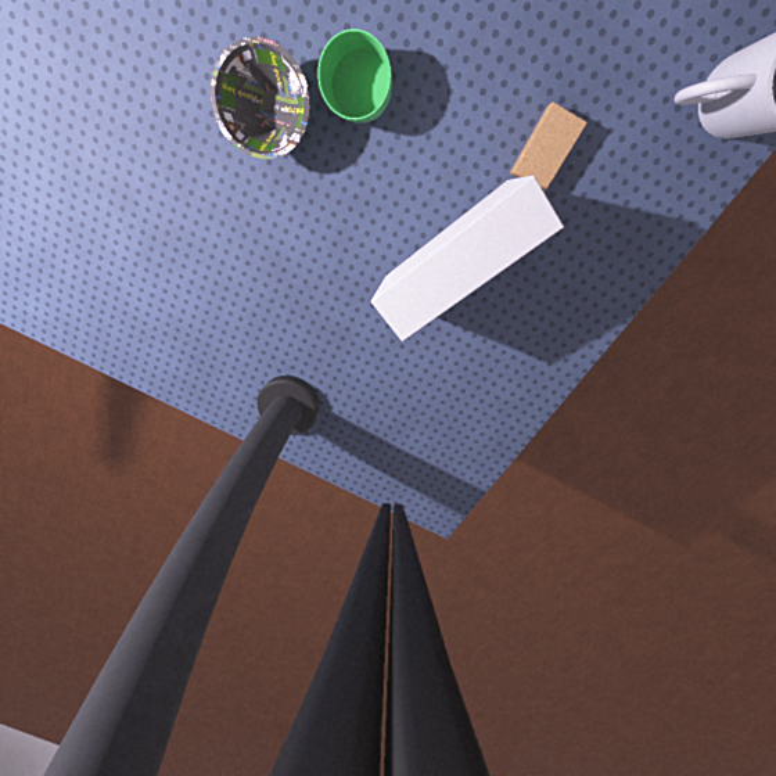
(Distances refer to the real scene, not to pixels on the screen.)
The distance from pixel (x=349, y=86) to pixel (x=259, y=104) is 10.1 cm.
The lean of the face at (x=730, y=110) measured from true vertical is 2°.
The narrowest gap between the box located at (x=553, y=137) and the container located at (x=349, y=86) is 14.7 cm.
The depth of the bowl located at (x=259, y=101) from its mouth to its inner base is 4.5 cm.
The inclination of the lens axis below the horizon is 64°.
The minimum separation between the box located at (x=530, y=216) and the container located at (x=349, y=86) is 13.3 cm.
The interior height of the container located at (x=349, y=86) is 4.2 cm.
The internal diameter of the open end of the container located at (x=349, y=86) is 6.7 cm.
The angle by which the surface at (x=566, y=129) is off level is 0°.
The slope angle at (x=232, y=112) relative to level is 59°.
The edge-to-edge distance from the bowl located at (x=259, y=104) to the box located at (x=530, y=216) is 16.2 cm.
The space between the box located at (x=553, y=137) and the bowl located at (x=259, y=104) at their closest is 21.6 cm.
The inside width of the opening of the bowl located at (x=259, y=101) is 9.1 cm.
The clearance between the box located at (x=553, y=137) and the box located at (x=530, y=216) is 0.7 cm.
